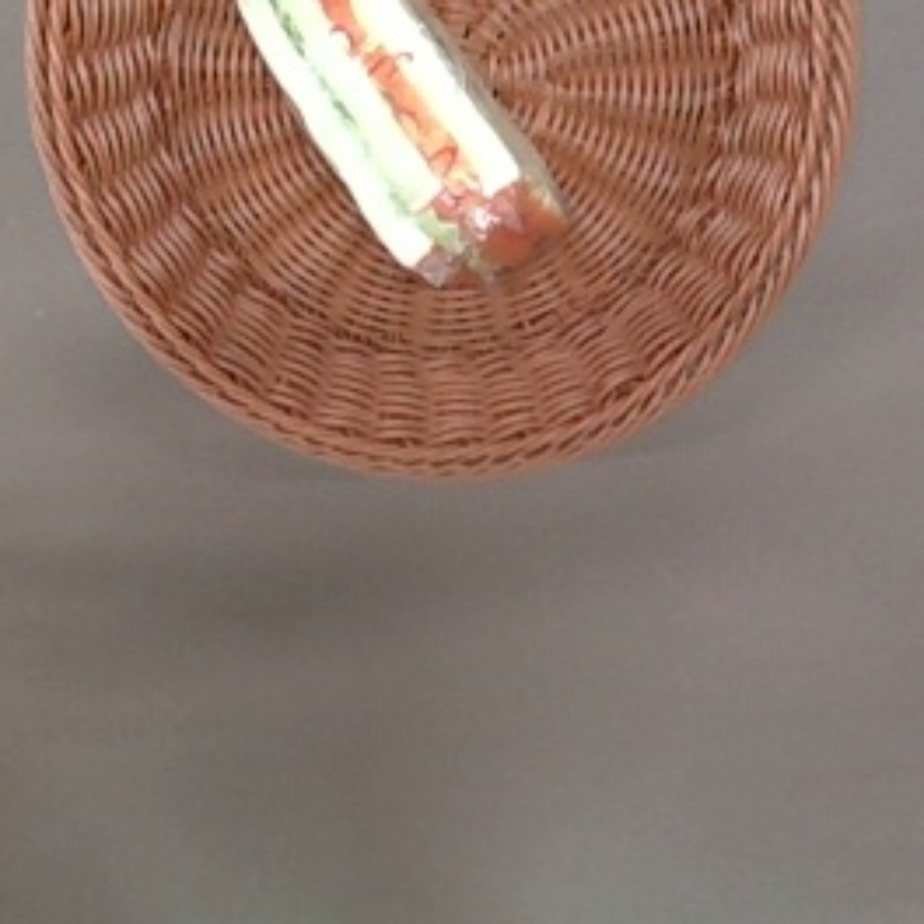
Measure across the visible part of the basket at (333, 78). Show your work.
Actual size ~ 29.0 cm
Endpoints: (29, 78), (852, 78)
Size in pixels = 852 - 29 = 823 px
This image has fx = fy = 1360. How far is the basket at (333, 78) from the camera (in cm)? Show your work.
Distance from the camera = focal length * actual size / size in pixels = 1360 * 29.0 / 823 = 47.9 cm
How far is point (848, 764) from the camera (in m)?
0.652
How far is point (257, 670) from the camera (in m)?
0.632
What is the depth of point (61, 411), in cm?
58.2
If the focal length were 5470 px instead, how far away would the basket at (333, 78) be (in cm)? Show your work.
Distance from the camera = focal length * actual size / size in pixels = 5470 * 29.0 / 823 = 192.7 cm
